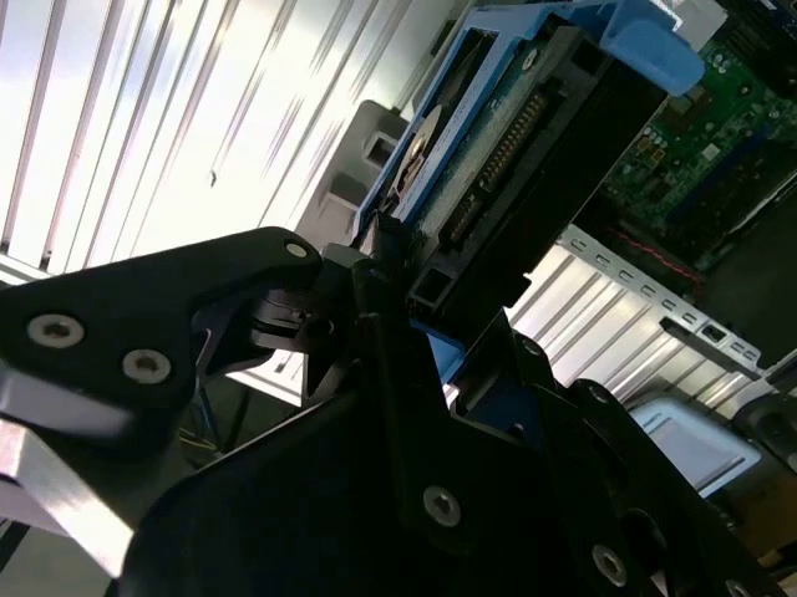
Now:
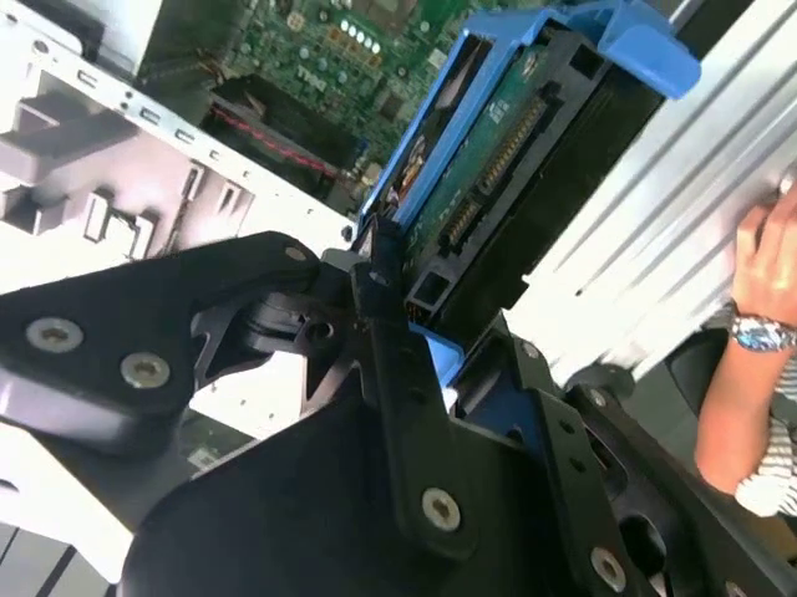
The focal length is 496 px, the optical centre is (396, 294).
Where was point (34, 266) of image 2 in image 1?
hidden
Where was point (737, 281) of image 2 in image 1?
out of view
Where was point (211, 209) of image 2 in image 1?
hidden
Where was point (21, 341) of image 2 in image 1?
on the gripper
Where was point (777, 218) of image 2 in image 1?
out of view
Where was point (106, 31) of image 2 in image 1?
hidden
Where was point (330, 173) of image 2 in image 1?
[699, 281]
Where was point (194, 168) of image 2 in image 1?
hidden
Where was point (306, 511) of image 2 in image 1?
on the gripper
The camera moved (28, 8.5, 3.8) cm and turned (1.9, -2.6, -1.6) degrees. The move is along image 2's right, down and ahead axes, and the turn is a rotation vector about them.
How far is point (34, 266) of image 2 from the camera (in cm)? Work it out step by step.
Match in image 1: hidden, so can't triangulate
Estimated depth ≈ 54.2 cm
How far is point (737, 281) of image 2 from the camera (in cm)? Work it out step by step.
Match in image 1: out of view, so can't triangulate
Estimated depth ≈ 49.4 cm
